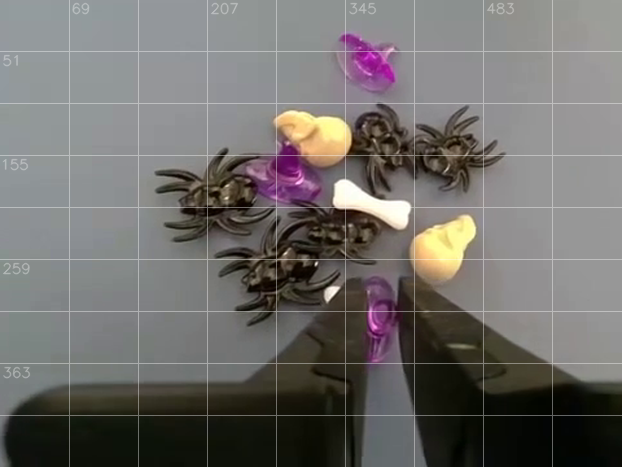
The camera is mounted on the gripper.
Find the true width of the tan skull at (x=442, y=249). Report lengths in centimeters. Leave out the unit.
1.9
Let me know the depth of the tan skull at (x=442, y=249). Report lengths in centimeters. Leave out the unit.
12.1
